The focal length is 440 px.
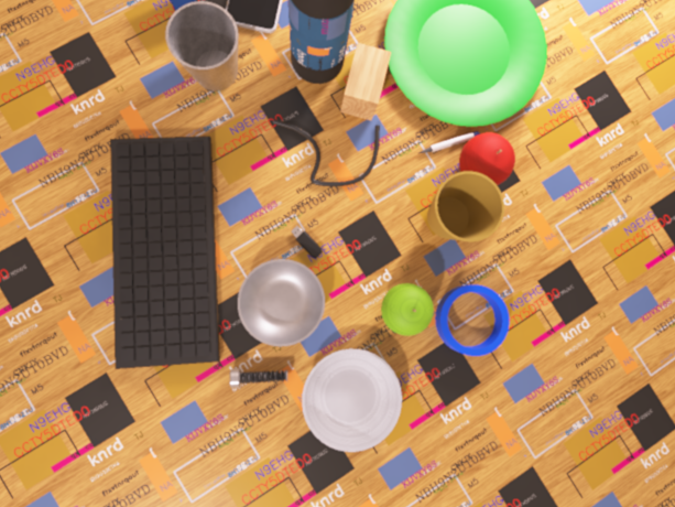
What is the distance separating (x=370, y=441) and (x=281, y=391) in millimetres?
132

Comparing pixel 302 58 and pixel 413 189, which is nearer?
pixel 302 58

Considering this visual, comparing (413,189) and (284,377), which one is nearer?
(284,377)

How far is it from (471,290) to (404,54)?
34.5 centimetres

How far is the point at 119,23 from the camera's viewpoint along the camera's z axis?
615mm

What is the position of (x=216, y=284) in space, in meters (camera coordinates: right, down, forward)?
(-0.161, 0.042, 0.587)

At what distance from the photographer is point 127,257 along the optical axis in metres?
0.57

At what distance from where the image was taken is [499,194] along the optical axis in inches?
21.76

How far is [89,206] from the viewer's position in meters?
0.59

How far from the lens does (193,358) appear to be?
571 mm

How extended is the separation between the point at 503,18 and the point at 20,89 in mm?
685

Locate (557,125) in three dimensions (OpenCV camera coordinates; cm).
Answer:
(32.4, -18.9, 65.4)

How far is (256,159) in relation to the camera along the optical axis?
614 millimetres

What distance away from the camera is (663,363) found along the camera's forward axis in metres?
0.64

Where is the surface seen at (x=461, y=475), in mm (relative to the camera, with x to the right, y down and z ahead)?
(168, 300, 599)

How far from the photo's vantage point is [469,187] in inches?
23.14

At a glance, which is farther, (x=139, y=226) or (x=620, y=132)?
(x=620, y=132)

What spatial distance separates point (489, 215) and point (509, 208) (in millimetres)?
79

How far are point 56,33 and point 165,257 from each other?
13.64 inches

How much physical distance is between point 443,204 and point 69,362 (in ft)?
1.77

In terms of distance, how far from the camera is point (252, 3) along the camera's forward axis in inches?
24.58
